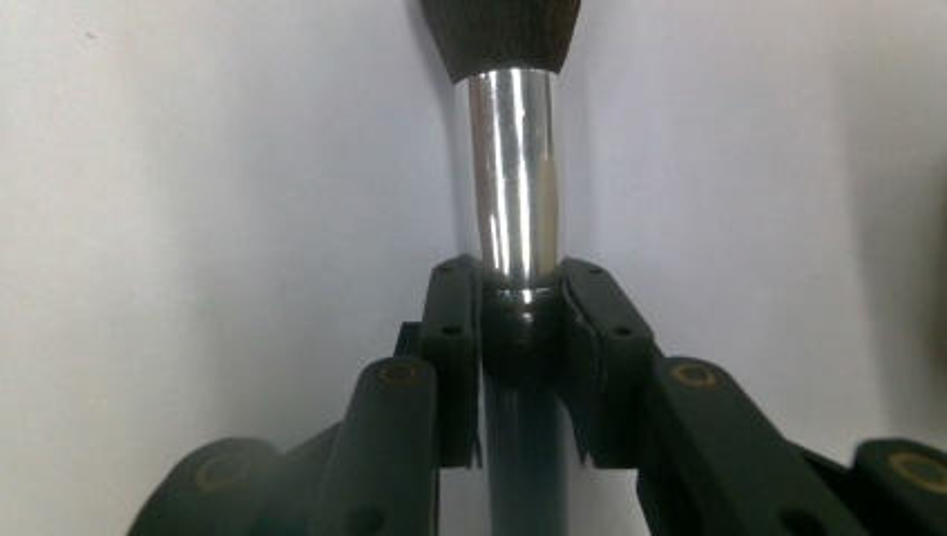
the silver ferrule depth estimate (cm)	8
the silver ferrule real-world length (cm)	3
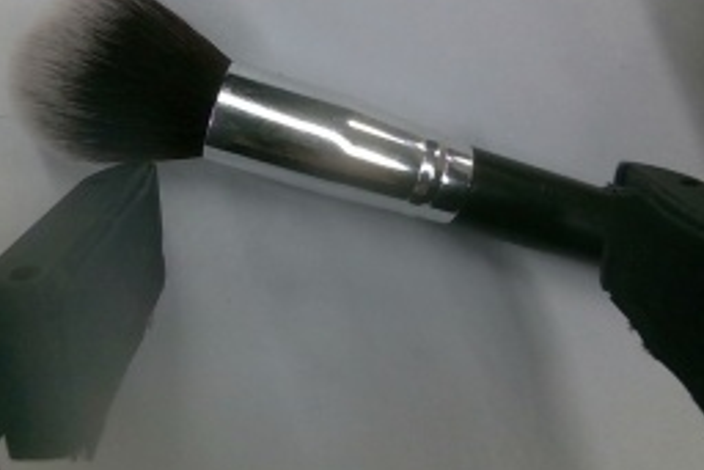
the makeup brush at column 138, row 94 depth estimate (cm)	11
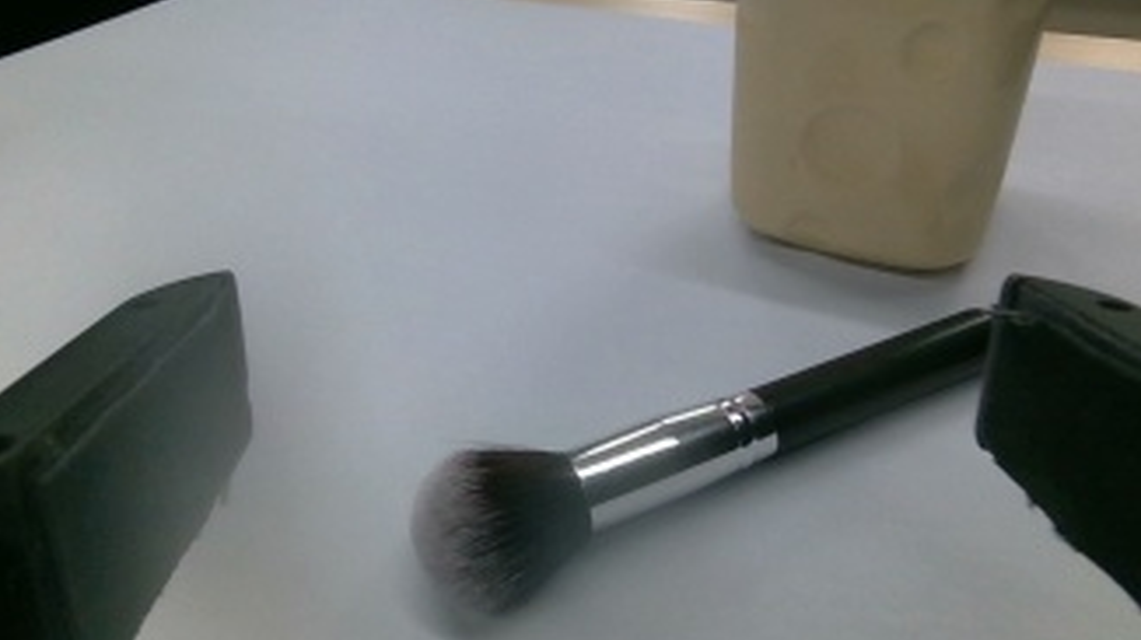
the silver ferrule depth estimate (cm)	18
